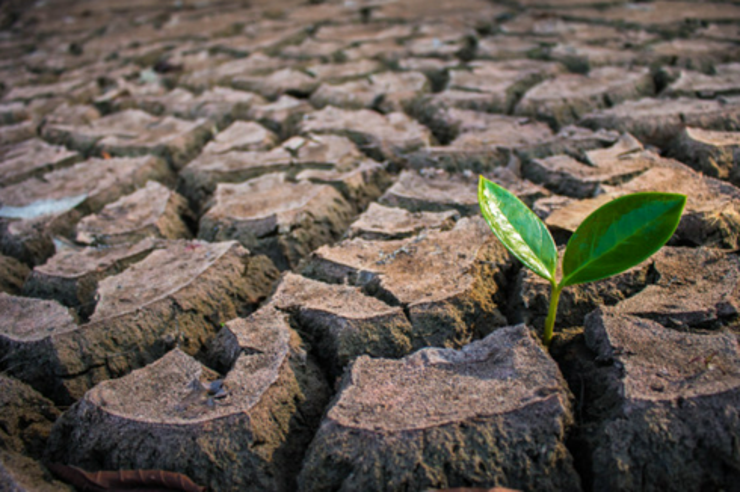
what is distance of the plant stem at (551,314) to the camera
=> Depth: 327 mm.
how long the green leaf at (621,236) in real life
=> My estimate is 57 mm.
I need the length of the plant stem at (551,314).
=> I'd say 25 mm.
How wide does the young plant sprout measure?
=> I'd estimate 67 mm.
